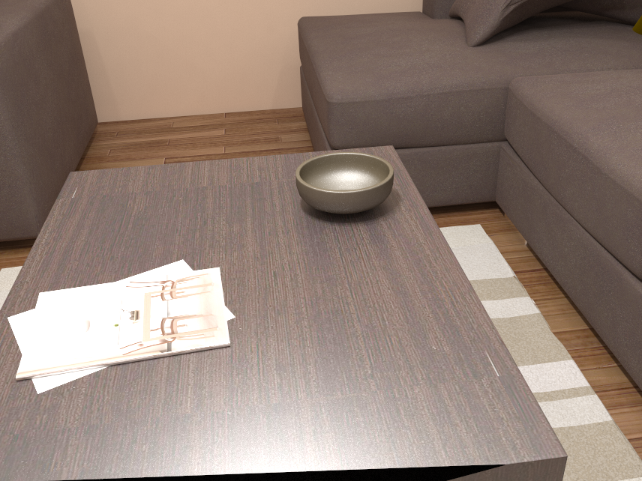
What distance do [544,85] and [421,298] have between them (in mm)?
1347

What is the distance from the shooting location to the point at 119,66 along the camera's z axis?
3627 millimetres

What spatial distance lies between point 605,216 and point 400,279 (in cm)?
79

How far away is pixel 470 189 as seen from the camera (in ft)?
8.43

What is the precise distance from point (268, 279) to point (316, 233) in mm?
192

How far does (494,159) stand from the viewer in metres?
2.52

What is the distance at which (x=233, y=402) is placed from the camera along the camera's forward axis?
979 mm

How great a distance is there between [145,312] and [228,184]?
54 centimetres

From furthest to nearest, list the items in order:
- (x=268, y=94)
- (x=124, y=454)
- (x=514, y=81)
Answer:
(x=268, y=94) → (x=514, y=81) → (x=124, y=454)

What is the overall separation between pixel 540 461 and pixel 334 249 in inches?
24.3

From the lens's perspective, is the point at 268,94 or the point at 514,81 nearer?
the point at 514,81

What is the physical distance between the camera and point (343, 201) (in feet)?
4.60

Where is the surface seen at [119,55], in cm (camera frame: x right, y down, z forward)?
(-107, -99, 360)

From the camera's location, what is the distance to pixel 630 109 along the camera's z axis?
6.37 feet

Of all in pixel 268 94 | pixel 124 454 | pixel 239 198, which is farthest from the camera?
pixel 268 94

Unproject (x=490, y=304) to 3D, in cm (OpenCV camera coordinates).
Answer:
(54, 20, 210)

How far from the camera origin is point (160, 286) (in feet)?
4.08

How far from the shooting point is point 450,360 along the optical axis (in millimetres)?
1039

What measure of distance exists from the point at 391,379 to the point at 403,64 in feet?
5.66

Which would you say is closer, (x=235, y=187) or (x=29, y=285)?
(x=29, y=285)

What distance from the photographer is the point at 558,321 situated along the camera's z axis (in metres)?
2.01

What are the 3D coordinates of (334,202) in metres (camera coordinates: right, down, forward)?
(0.03, -0.08, 1.41)

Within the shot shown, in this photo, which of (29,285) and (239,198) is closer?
(29,285)
